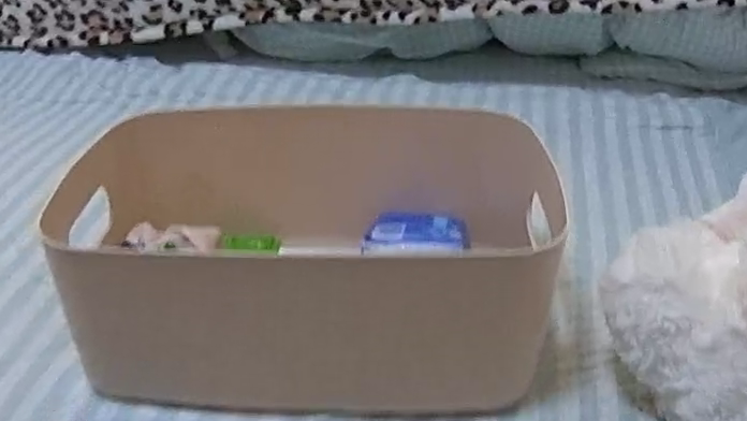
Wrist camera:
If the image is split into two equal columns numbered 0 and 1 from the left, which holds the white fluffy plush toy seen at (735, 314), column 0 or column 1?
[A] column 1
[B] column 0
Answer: A
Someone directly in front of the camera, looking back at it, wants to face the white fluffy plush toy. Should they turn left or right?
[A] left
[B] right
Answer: A
